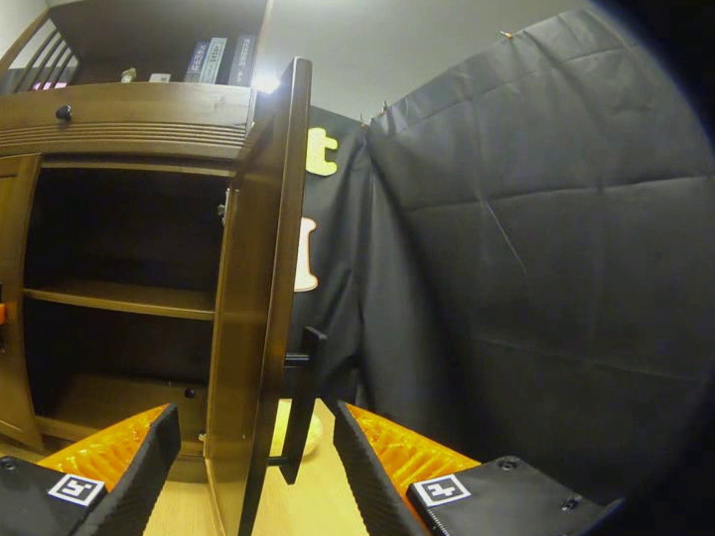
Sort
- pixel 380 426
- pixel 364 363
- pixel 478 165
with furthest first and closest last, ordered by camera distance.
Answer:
pixel 364 363
pixel 478 165
pixel 380 426

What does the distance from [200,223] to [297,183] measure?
0.67 meters

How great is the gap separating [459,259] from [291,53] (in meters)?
1.50

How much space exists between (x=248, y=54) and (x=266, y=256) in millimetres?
632

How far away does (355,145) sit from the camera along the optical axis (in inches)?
55.49

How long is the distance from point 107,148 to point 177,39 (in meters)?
0.57

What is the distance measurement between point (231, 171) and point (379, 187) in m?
0.95

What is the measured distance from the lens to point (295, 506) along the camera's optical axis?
1.307ft

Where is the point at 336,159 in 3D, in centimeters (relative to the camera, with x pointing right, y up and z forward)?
(-6.9, 53.7, 133.2)

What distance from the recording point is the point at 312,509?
1.309 feet

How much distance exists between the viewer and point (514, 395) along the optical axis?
66.0 cm

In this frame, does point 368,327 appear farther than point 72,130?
Yes

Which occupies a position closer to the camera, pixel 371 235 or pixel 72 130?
pixel 72 130

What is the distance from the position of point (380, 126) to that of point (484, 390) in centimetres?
122.4

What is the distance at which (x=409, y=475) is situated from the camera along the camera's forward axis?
85 millimetres

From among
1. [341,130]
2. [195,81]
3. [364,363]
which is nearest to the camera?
[195,81]

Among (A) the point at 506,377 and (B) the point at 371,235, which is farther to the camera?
(B) the point at 371,235

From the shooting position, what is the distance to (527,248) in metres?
0.69

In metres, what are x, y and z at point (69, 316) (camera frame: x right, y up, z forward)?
(-0.727, -0.144, 0.564)

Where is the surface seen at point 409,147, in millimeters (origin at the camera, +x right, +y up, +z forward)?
(222, 502, 1119)

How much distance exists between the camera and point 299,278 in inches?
44.75

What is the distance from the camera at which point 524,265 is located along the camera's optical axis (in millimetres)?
695

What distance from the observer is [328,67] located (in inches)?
57.04
